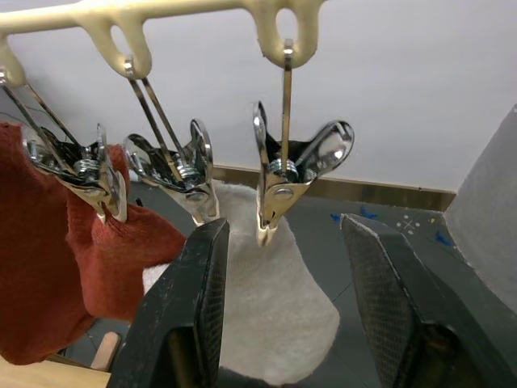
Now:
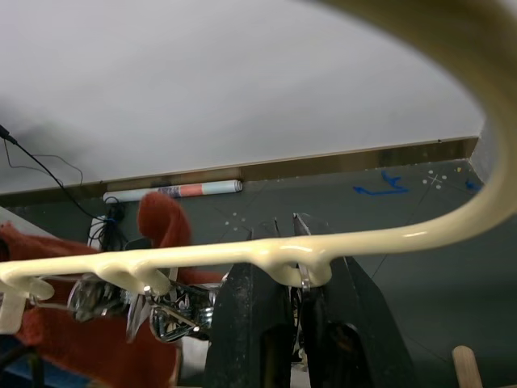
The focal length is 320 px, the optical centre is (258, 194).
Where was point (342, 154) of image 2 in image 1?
[327, 180]
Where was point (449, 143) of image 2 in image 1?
[429, 193]
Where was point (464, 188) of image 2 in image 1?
[434, 239]
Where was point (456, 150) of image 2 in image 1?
[434, 202]
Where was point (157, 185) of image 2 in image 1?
hidden
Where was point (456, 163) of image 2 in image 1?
[431, 214]
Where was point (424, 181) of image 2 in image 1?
[398, 224]
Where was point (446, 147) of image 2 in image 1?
[425, 196]
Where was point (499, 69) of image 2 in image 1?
moved
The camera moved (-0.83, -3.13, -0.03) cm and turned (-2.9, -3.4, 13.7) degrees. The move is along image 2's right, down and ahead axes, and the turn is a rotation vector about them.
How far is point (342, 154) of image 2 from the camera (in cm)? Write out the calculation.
Match in image 1: (327, 180)
Lens distortion: small
Corrected for the turn = (327, 180) rotated by (2.9, 3.4, -13.7) degrees = (340, 145)
Parallax in y = 145 - 154 = -9 px, too small to triangulate
Depth ≈ 102.9 cm
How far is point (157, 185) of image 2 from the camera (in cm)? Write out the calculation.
Match in image 1: hidden, so can't triangulate
Depth ≈ 127.8 cm
